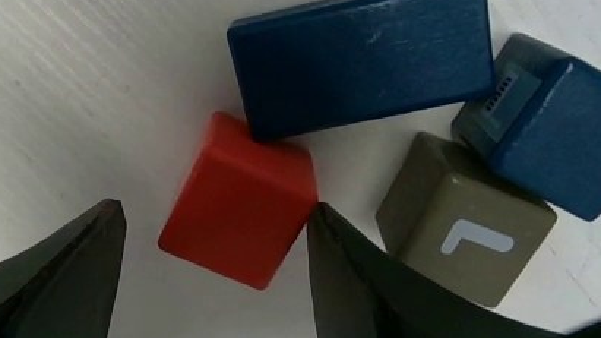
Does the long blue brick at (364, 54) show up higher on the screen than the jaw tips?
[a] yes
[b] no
a
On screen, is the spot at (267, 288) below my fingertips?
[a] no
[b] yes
b
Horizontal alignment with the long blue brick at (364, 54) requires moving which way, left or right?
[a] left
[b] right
b
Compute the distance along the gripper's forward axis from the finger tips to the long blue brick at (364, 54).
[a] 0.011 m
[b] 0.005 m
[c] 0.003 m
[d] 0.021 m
d
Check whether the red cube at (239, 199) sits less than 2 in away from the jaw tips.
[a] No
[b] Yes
b
